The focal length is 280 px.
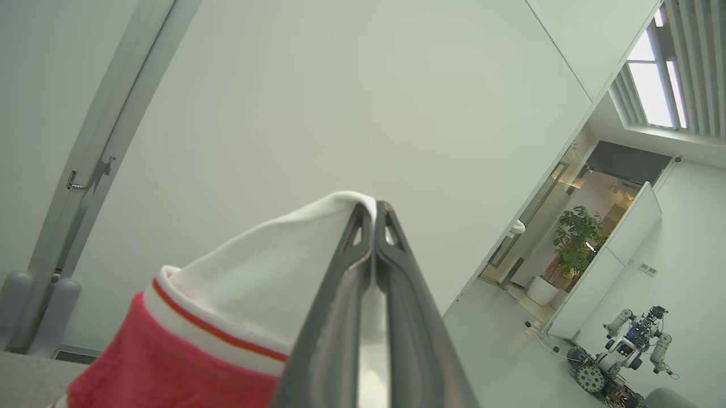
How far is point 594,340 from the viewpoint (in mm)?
2817

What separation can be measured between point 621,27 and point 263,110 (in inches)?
38.64

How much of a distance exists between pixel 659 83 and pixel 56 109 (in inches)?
158.89

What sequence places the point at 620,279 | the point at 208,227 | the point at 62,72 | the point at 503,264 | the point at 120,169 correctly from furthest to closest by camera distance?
1. the point at 503,264
2. the point at 620,279
3. the point at 208,227
4. the point at 120,169
5. the point at 62,72

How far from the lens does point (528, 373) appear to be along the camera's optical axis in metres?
2.062

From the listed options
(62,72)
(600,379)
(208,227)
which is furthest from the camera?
(600,379)

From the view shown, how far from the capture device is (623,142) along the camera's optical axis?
11.302ft

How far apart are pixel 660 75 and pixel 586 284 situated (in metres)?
2.109

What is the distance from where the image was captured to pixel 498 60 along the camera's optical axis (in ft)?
2.045

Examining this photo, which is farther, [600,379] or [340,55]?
[600,379]

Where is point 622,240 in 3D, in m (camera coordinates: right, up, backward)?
(2.618, -0.453, -2.690)

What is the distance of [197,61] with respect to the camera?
426 millimetres

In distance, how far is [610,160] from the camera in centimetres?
355.3

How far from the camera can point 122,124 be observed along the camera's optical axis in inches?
16.55

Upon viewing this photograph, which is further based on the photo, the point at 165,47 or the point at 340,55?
the point at 340,55

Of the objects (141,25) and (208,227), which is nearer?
(141,25)

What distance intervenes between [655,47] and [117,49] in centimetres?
360.9

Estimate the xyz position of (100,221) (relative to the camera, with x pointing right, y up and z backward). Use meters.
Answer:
(-0.447, -0.044, -0.457)

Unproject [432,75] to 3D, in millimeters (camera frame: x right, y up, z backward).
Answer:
(147, 253, -579)

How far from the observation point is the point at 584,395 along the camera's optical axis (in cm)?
212.3

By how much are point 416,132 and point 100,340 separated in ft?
2.565

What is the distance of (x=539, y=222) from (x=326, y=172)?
4120 mm

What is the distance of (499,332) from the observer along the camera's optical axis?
2.485m
